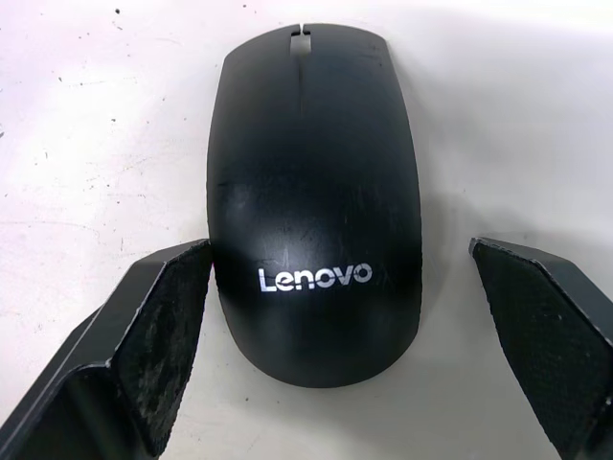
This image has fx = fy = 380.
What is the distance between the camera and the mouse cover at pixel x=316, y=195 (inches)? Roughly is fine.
about 4 inches
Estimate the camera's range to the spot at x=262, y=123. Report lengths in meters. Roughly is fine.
about 0.10 meters
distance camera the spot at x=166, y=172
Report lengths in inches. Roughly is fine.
about 5 inches
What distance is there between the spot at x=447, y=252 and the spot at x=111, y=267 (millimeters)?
about 103 millimeters
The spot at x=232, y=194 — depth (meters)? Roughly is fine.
about 0.10 meters
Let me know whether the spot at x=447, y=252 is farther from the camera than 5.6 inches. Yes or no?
no
